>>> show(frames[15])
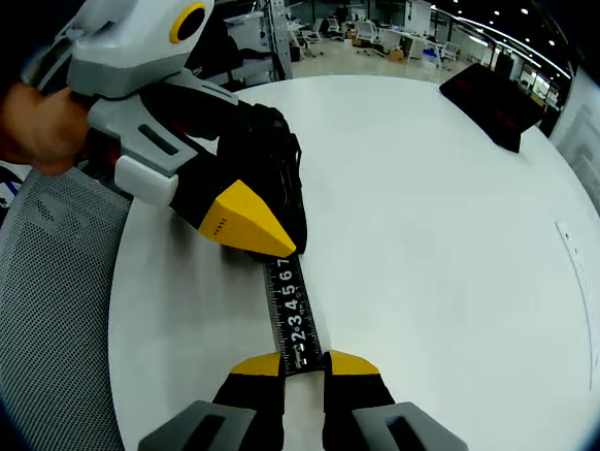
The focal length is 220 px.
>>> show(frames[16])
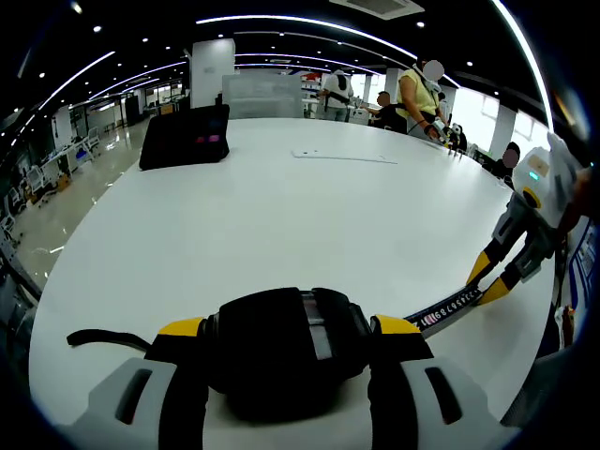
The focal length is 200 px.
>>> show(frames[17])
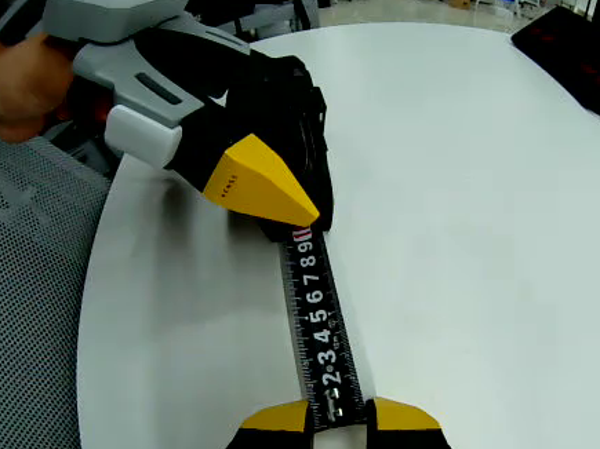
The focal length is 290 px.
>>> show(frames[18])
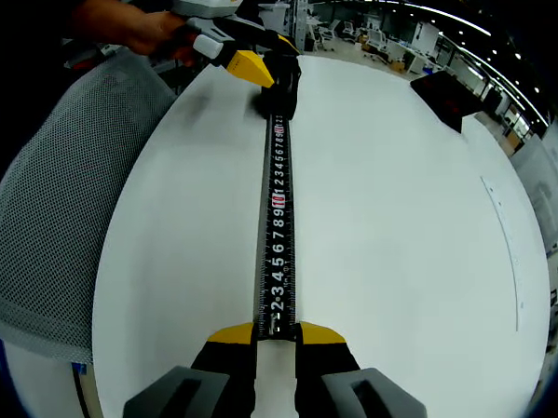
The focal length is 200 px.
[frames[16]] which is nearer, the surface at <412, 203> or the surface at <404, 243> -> the surface at <404, 243>
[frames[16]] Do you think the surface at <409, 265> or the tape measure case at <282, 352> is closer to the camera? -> the tape measure case at <282, 352>
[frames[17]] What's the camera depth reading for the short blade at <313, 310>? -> around 4.8 inches
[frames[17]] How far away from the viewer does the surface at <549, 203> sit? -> around 5.9 inches
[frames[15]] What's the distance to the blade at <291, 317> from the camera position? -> around 4.4 inches
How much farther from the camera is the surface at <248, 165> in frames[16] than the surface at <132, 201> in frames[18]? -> 8.6 inches
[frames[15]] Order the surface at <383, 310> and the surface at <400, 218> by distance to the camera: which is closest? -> the surface at <383, 310>
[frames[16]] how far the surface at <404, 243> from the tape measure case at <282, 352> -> around 9.3 inches
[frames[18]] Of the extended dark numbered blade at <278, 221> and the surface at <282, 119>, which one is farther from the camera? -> the surface at <282, 119>
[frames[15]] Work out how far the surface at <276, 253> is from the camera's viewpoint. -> around 4.7 inches
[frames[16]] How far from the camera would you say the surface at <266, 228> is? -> around 9.4 inches
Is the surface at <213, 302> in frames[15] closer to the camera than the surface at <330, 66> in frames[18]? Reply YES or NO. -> YES
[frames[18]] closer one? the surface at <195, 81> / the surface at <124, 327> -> the surface at <124, 327>
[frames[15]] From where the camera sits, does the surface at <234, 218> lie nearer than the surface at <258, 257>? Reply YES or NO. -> YES
